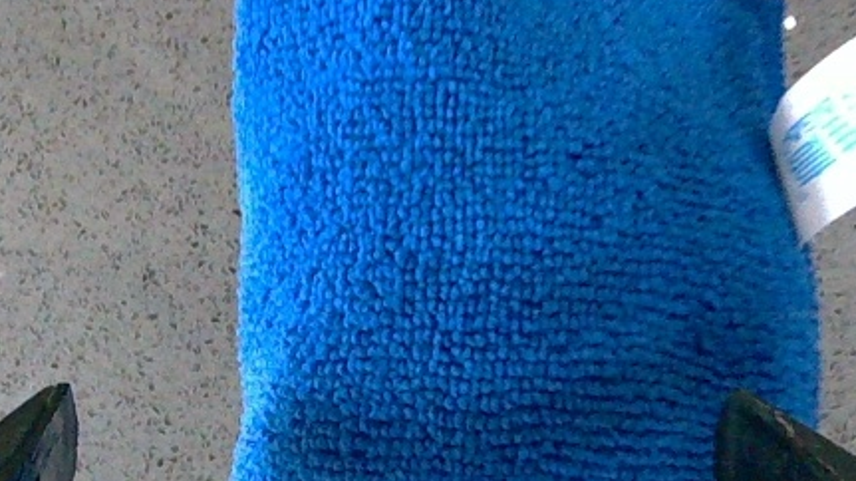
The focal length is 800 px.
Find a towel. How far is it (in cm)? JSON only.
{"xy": [521, 255], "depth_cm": 10.4}
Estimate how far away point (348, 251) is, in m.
0.11
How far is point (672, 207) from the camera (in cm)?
11.1
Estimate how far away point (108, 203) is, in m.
0.29
